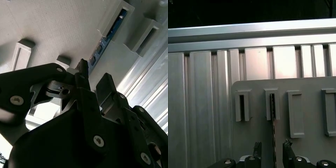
In this image, the point at [183, 61] is behind the small grey fixture block at [277, 105] by roughly 3.8 centimeters.
Looking at the point at [223, 57] and the point at [303, 5], the one further back is the point at [303, 5].
The vector from the point at [183, 61] to the grey fixture plate at [309, 151] has a length of 21.3 centimeters.
The grey fixture plate at [309, 151] has a depth from the camera of 17.8 centimeters.
In this image, the depth of the point at [288, 161] is roughly 11.3 centimeters.
The point at [295, 78] sits 18.3 centimeters from the camera.
